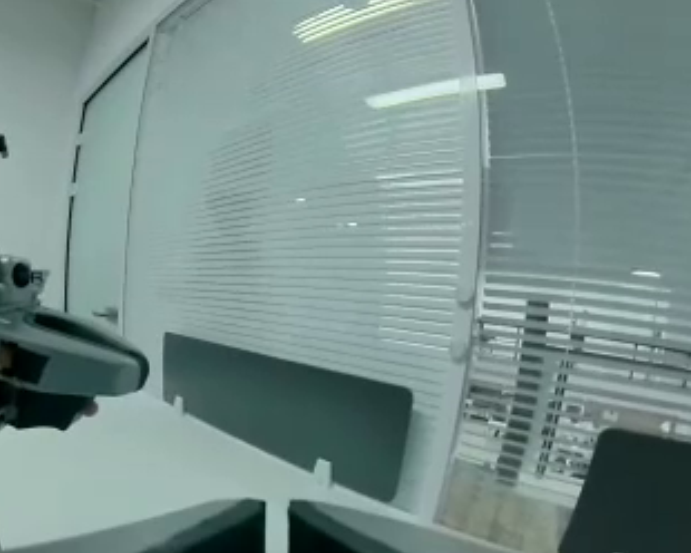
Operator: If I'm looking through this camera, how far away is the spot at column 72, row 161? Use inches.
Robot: 67.1 in
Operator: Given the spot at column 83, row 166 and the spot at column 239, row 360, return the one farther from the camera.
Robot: the spot at column 83, row 166
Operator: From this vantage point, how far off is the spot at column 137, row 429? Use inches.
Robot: 29.1 in
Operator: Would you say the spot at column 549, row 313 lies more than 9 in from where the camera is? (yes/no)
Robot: yes
